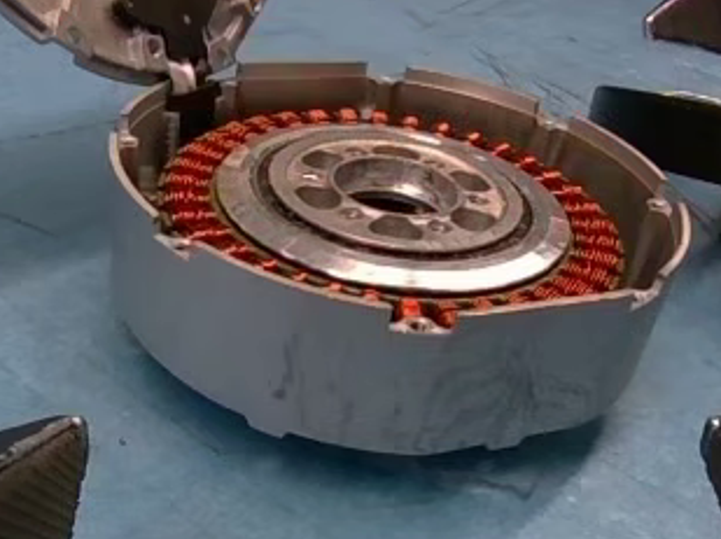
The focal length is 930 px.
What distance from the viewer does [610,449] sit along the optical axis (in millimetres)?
149

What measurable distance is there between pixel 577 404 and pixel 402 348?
33 millimetres

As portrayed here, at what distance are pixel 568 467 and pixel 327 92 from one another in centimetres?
8.7

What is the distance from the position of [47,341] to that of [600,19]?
30.3cm

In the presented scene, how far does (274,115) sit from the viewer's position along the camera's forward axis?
0.181 metres

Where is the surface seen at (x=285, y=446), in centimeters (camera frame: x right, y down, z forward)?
(-1.1, 2.7, 13.7)

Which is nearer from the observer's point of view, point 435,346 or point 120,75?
point 435,346

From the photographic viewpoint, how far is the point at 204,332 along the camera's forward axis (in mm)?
124

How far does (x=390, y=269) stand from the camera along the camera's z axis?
13.4 cm

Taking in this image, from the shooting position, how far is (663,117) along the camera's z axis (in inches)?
7.71

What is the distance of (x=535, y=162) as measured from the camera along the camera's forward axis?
0.587 feet

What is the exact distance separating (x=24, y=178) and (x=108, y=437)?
84mm

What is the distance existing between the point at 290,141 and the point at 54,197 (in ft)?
0.190

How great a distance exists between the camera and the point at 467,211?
0.508ft

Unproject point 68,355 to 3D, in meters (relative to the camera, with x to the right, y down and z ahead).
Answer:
(-0.048, 0.014, 0.148)

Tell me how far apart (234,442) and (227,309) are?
0.087 ft

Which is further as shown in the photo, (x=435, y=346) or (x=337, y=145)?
(x=337, y=145)

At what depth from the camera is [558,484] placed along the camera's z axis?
13.9 cm

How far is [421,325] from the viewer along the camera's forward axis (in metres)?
0.117

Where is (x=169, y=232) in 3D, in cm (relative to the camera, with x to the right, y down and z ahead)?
(-2.7, -0.5, 12.9)
